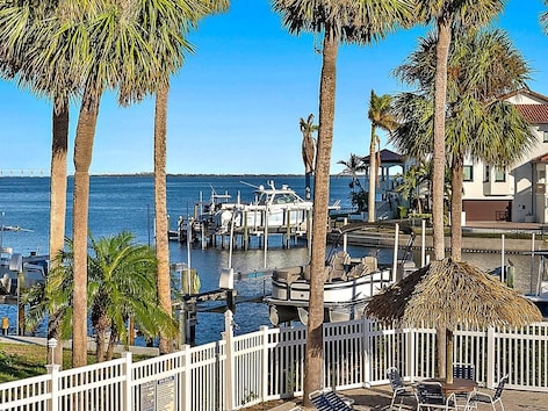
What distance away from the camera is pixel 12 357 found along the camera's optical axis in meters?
20.4

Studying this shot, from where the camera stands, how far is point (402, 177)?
238ft

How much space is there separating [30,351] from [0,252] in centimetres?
1693

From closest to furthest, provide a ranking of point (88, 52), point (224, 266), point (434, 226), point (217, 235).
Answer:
1. point (88, 52)
2. point (434, 226)
3. point (224, 266)
4. point (217, 235)

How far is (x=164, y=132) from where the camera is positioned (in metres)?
16.8

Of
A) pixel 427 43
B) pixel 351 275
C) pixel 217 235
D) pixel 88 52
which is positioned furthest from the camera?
pixel 217 235

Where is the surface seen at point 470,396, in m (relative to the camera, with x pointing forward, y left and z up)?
(14.01, -3.15, -3.06)

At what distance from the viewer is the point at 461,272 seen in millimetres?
13399

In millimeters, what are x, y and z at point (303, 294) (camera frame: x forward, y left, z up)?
(29133, -990, -2978)

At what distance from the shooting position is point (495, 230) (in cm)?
5926

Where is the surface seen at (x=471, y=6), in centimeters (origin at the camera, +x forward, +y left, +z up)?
(1865, -422, 425)

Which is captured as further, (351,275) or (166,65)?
(351,275)

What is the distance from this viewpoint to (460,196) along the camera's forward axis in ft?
75.2

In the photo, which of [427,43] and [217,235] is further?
[217,235]

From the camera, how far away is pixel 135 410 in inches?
481

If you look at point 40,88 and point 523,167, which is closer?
point 40,88

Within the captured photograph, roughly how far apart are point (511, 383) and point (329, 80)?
6.73 m

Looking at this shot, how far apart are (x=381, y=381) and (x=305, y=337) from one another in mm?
2319

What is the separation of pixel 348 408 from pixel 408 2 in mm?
7141

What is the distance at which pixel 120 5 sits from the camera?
1222 cm

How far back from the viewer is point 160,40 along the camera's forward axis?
12.9 m

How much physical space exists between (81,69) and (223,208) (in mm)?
67314

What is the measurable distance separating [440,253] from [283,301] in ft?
38.3
